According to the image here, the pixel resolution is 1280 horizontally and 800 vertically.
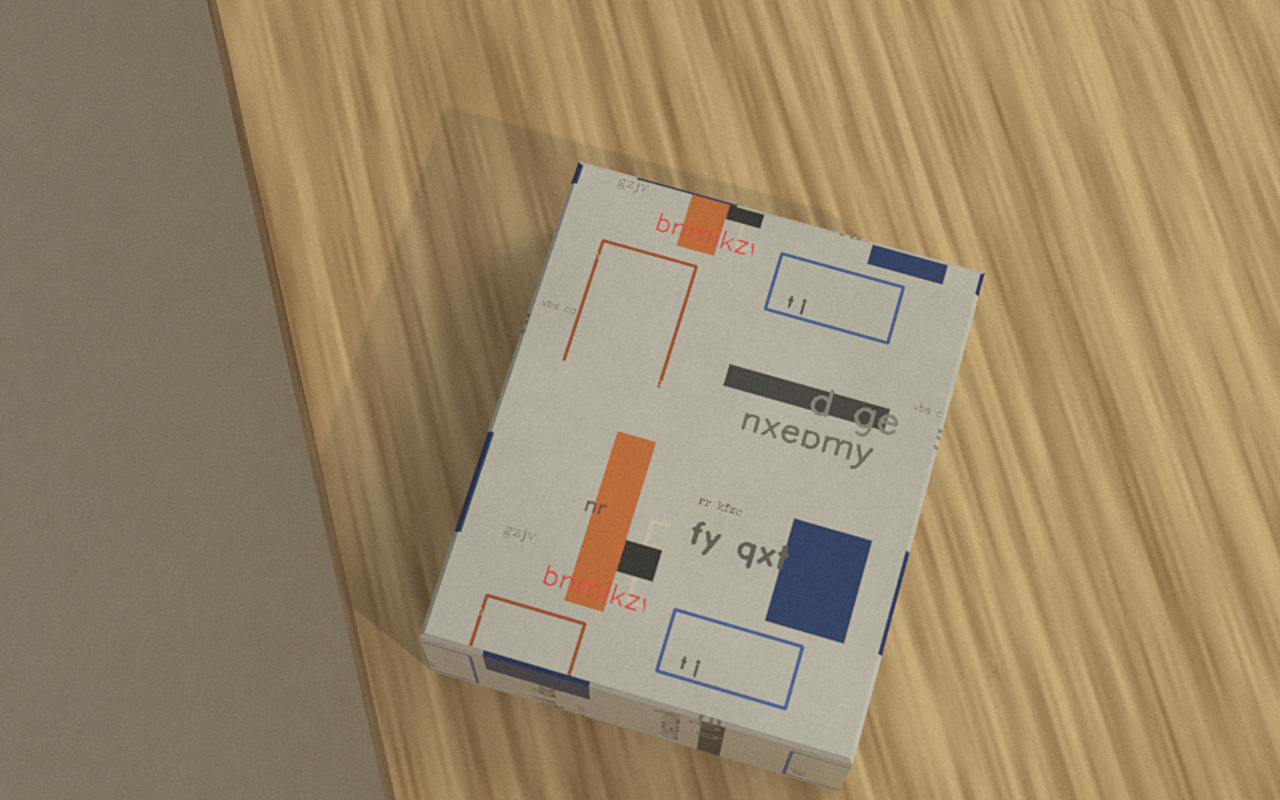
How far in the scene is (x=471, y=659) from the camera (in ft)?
1.30

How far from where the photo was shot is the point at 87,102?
47.49 inches

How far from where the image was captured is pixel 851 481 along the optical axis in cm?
39.9

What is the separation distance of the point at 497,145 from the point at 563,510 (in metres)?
0.09

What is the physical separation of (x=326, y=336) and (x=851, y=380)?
0.335 ft

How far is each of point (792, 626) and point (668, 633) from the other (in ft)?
0.07

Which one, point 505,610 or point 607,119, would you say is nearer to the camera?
point 505,610

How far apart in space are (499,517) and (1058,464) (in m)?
0.11

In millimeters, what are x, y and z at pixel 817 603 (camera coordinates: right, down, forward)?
(30, 34, 392)

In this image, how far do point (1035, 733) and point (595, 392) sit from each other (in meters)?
0.10

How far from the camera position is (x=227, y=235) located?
3.880 feet

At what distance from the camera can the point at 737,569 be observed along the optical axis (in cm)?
39.4

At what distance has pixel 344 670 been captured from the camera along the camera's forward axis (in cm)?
111.1

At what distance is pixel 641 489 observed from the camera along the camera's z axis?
39.8 centimetres

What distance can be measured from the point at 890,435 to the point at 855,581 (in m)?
0.03

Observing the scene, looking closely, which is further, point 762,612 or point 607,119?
point 607,119

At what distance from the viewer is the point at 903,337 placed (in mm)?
407

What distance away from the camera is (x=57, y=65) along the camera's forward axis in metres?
1.21

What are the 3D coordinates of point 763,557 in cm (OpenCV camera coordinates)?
(2.1, 2.7, 39.4)

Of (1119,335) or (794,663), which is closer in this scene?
(794,663)

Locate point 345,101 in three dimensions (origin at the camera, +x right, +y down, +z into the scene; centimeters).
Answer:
(-5.8, -5.8, 45.4)
